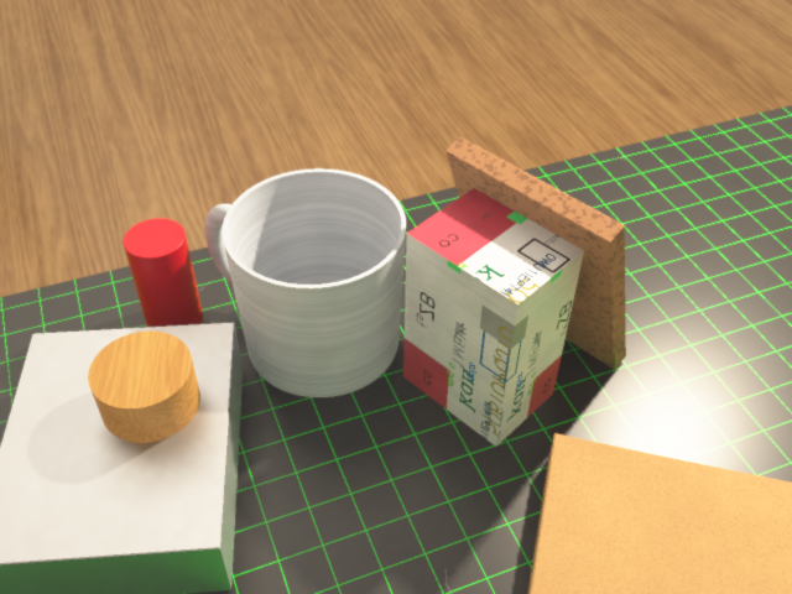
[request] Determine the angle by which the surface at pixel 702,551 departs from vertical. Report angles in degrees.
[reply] 90
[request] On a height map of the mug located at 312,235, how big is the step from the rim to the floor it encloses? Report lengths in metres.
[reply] 0.080
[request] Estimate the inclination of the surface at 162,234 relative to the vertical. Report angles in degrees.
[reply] 90
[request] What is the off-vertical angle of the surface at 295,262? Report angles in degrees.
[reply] 2
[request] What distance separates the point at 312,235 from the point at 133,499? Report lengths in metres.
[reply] 0.191
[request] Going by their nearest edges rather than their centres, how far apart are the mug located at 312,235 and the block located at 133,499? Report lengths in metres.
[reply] 0.005
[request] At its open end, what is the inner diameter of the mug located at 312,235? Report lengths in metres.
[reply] 0.091
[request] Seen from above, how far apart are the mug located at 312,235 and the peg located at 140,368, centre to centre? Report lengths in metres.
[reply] 0.112
